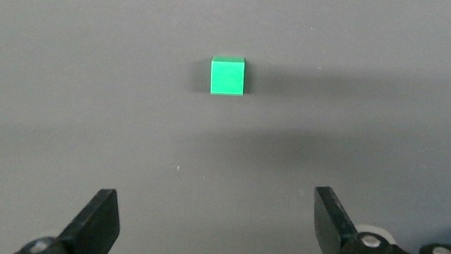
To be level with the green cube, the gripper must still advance 7.8 in.
